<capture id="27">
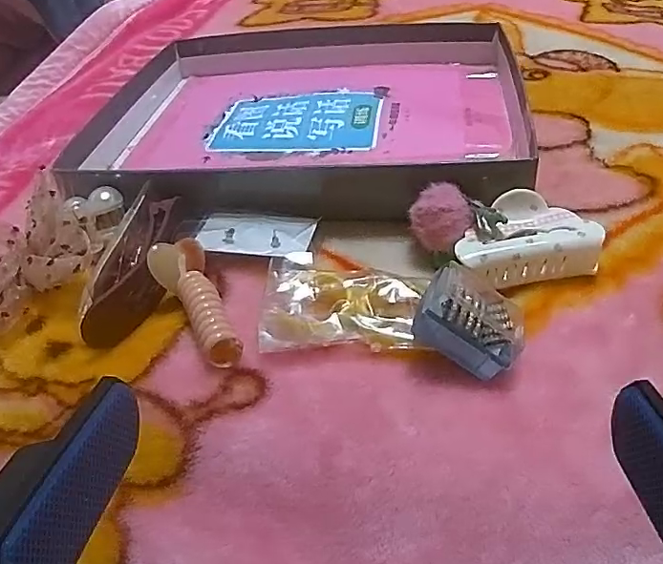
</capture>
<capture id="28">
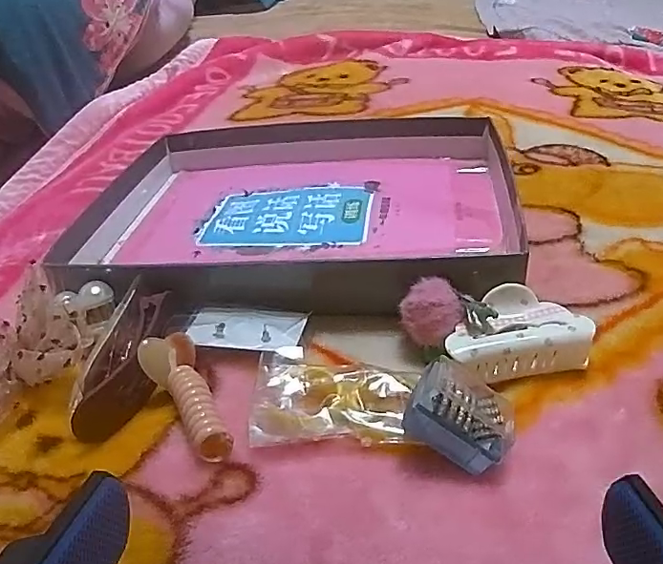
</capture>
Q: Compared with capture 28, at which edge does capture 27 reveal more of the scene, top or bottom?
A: bottom
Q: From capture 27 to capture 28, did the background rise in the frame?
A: no
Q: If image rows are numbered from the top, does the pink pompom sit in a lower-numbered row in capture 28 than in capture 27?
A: no
